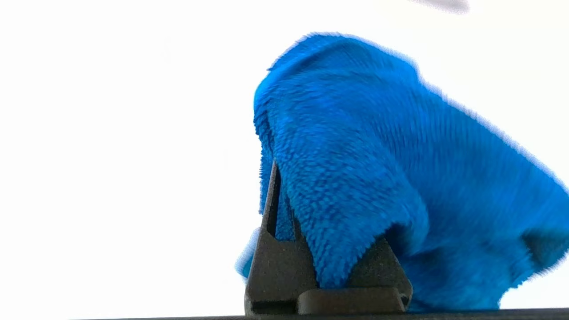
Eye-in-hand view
**Is the surface at 62,136 more distant from the camera than 34 centimeters?**
No

**Is the surface at 75,141 more distant from the camera than 10 centimeters?**
Yes

**Give the 3D distance separating the surface at 75,141 and the surface at 62,136. (in centimeters) Digits only.**
0.8

